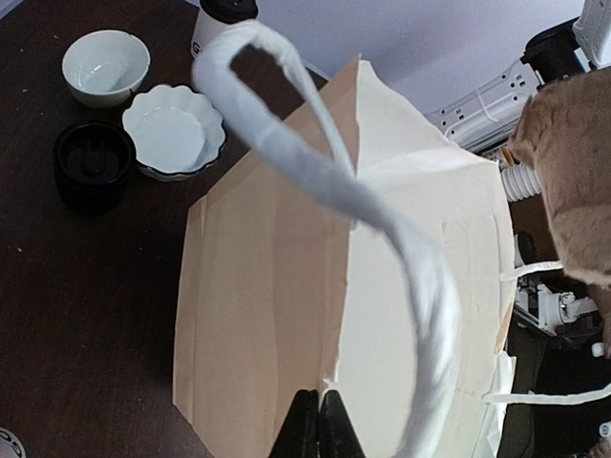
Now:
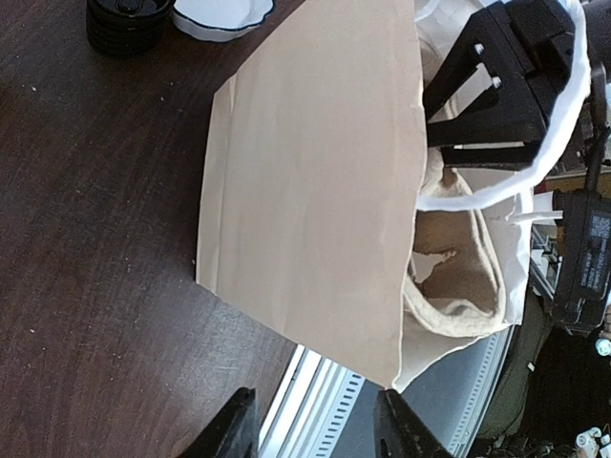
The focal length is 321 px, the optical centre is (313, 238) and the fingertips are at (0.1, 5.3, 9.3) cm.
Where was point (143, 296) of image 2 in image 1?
[161, 428]
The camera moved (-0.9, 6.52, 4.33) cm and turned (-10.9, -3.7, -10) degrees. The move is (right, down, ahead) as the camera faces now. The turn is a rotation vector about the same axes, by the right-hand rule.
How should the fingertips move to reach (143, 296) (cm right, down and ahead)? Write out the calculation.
Same point in image 1: (161, 428)
Lens distortion: too large to triangulate
Estimated depth ≈ 29.3 cm
Right of the camera ≈ -17.4 cm
Down from the camera ≈ 5.9 cm
Offset = (right, down, depth) − fingertips = (-17.4, 5.9, 29.3) − (0.1, 5.3, 9.3) = (-17.5, 0.6, 20.0) cm
Is that point where the fingertips would close? no
